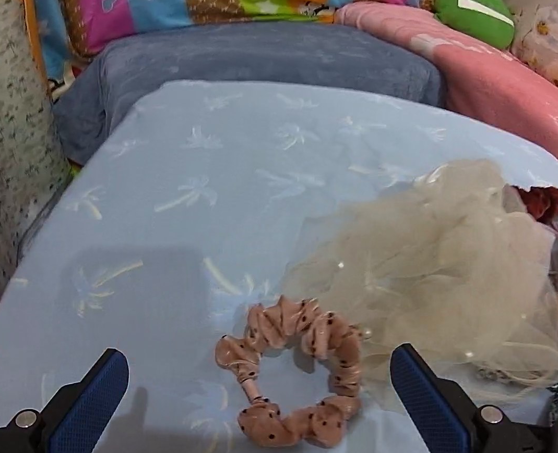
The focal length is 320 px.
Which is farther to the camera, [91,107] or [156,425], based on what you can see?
[91,107]

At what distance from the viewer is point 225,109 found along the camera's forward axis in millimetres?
345

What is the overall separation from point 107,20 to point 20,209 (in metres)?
0.467

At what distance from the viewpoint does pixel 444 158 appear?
0.999ft

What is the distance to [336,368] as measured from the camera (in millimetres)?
141

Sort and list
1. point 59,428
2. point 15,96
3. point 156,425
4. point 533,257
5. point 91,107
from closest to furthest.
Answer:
point 59,428 < point 156,425 < point 533,257 < point 15,96 < point 91,107

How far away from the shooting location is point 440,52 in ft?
2.027

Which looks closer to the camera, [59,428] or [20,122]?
[59,428]

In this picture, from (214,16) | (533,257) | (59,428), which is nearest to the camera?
(59,428)

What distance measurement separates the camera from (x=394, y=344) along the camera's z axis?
136 mm

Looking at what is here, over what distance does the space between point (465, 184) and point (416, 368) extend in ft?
0.547

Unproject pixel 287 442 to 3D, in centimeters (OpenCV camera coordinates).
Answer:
(0.5, 9.2, 11.5)

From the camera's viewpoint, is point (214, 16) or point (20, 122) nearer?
point (20, 122)

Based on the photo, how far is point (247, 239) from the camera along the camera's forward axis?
210mm

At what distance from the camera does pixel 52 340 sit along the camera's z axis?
14.6 cm

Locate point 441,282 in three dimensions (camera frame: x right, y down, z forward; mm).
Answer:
(76, 25, 134)

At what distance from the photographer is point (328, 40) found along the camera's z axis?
0.677 m

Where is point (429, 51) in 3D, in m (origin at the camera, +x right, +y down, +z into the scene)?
(0.370, -0.435, 0.640)

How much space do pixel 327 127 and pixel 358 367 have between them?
0.823 feet

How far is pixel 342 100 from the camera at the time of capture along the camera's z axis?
0.376 m

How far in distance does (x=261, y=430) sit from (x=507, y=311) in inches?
5.26

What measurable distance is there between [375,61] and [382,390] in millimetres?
643

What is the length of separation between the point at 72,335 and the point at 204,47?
543 millimetres
